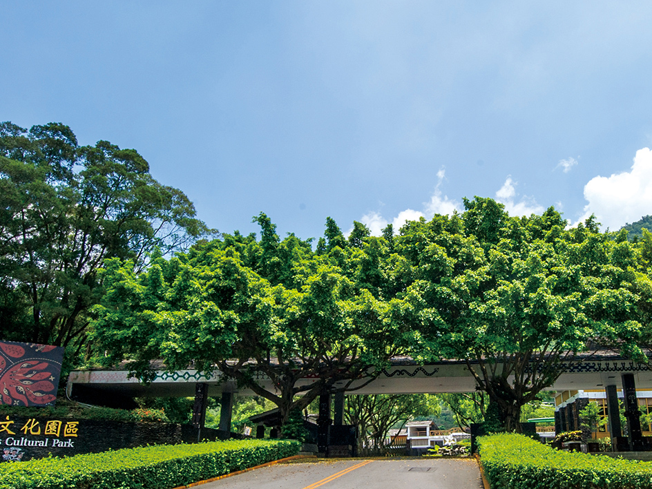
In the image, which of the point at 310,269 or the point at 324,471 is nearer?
the point at 324,471

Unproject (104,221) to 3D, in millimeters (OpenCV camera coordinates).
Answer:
(-10661, -1030, 32693)

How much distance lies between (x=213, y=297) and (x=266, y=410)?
42.2 m

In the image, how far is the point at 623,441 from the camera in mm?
26672

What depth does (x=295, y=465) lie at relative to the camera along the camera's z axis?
22.4 meters

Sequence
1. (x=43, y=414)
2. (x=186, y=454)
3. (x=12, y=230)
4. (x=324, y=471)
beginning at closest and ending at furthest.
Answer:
(x=186, y=454)
(x=324, y=471)
(x=43, y=414)
(x=12, y=230)

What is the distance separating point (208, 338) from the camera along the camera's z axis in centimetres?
2299

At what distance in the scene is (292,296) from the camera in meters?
23.3

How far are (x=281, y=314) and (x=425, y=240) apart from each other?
6524mm

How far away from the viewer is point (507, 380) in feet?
95.5

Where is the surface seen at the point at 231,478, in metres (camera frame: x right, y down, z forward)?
(-2.66, 6.89, 18.38)

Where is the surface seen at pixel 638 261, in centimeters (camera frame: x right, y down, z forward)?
(1252, 70, 2309)

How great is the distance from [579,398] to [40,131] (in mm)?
36779

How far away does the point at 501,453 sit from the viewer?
1409 centimetres

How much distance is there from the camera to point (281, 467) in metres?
22.0

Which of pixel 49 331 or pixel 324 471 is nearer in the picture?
pixel 324 471

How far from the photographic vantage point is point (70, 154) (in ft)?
109

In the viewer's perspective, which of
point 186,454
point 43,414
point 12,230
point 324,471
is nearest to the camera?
point 186,454

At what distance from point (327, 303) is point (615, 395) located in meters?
18.0

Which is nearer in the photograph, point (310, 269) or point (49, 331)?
point (310, 269)

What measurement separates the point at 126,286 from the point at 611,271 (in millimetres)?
18500

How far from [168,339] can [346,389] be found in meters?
10.7

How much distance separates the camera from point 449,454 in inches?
1299
